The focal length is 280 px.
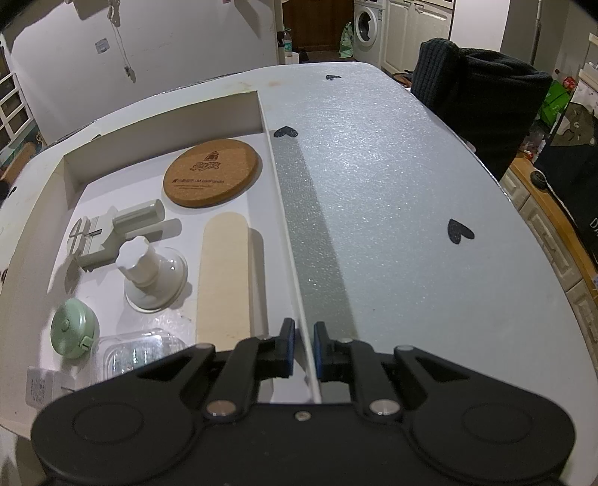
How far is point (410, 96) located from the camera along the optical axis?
0.353 metres

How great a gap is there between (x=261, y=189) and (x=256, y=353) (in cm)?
18.5

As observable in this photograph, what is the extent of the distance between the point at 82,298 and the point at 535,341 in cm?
37.8

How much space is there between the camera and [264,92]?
363 millimetres

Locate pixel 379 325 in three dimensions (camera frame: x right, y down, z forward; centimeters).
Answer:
(4.8, 4.3, 17.4)

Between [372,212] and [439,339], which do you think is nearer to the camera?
[439,339]

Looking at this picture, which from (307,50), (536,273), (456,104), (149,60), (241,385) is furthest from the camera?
(307,50)

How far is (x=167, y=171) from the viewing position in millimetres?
254

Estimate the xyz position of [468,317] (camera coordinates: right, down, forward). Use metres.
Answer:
(0.116, 0.041, 0.171)

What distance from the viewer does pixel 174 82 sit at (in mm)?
848

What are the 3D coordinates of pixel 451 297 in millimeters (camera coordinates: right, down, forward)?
(106, 27, 181)

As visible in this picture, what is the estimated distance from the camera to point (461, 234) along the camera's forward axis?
21.0 cm

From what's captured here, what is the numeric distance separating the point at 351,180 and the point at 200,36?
986 mm

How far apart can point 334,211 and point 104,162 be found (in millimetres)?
296

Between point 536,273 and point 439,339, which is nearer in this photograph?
point 439,339

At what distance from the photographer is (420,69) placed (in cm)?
32.9

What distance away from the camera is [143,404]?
50 mm

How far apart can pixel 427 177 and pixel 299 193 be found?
128mm

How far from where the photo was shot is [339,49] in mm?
2425

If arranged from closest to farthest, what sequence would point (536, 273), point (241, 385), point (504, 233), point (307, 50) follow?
point (241, 385) < point (536, 273) < point (504, 233) < point (307, 50)

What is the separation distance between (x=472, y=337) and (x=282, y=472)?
0.175 metres

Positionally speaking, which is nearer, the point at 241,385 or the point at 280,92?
the point at 241,385

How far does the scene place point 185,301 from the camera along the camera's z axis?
18.5 cm
